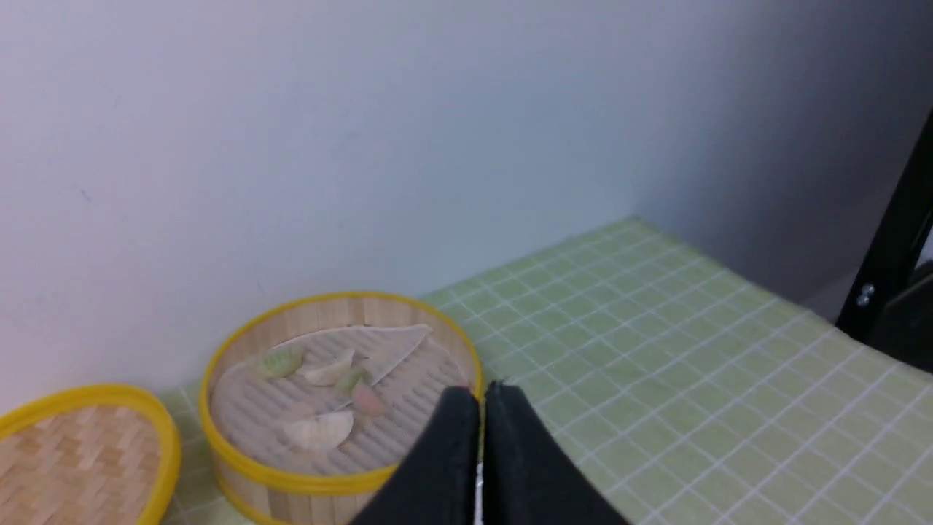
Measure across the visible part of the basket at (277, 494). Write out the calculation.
Physical span ≈ 26.3 cm
Edge pixels: (223, 492), (421, 303)
Span in pixels = √((421 − 223)² + (492 − 303)²) = 274 px
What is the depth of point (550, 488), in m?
0.08
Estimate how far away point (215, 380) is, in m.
0.61
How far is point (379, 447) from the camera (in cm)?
58.8
